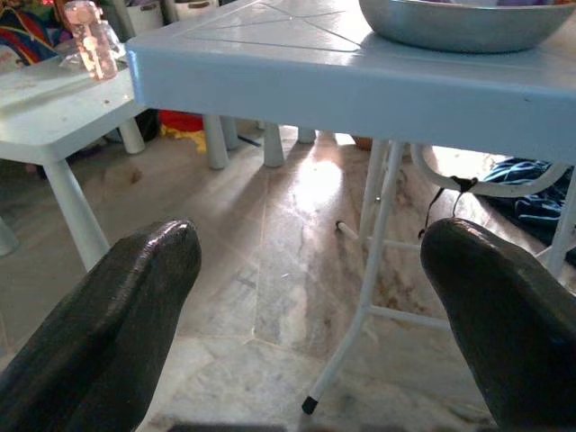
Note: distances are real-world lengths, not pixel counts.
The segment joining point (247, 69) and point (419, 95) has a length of eleven centimetres.
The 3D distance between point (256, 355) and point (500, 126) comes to eighty centimetres.
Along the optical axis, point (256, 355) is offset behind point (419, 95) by sixty-seven centimetres.
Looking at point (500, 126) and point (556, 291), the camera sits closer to point (556, 291).
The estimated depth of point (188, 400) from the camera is eighty centimetres.
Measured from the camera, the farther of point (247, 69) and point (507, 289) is point (247, 69).
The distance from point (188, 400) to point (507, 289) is eighty-seven centimetres.
